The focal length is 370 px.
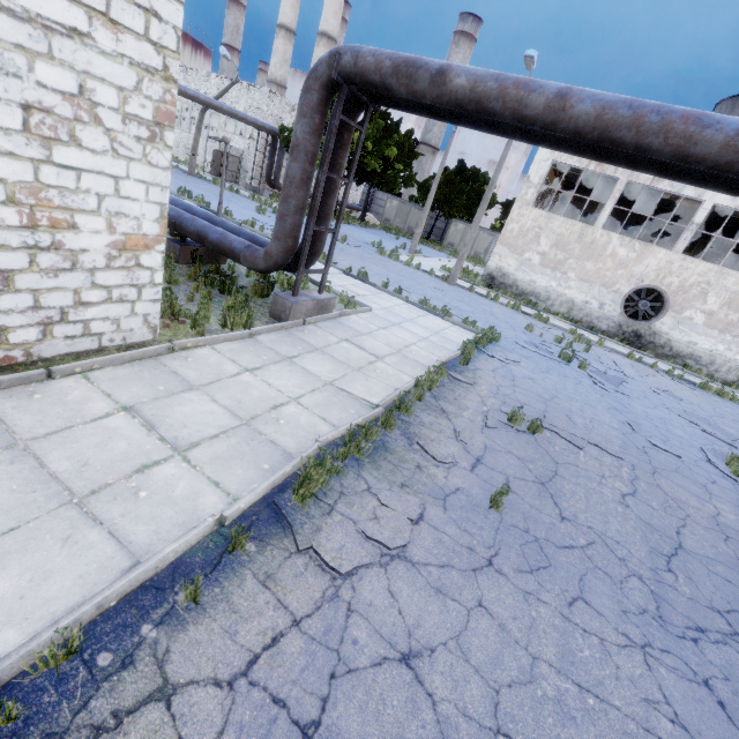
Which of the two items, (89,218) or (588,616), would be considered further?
(89,218)

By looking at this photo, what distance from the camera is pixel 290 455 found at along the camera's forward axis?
475 cm

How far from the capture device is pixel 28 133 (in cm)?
380

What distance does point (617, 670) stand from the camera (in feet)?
11.6

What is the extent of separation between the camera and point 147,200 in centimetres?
507

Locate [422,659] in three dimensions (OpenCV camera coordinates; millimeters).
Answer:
(439, 2425, 3086)

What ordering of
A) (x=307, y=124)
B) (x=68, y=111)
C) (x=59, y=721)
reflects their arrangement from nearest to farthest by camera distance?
(x=59, y=721), (x=68, y=111), (x=307, y=124)

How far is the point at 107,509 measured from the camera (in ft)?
11.1

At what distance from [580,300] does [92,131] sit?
24.2m

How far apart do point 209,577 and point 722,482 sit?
10770 millimetres

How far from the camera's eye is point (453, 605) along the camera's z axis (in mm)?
3611

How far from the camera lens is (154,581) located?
2.98 meters

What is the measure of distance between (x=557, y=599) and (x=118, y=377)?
6091 mm

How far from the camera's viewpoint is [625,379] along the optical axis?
14.1m

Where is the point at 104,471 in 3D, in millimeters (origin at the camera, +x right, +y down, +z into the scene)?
(-2661, 1026, 3711)

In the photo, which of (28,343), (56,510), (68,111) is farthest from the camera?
(28,343)

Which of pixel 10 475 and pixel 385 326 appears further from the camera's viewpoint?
pixel 385 326

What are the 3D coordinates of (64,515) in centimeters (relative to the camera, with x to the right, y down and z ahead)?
(-263, 126, 319)

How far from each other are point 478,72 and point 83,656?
7981 millimetres

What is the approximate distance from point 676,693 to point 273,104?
1550 inches

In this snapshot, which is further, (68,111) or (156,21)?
(156,21)

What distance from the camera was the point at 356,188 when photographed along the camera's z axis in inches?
1842

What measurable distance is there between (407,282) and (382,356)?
1020 cm
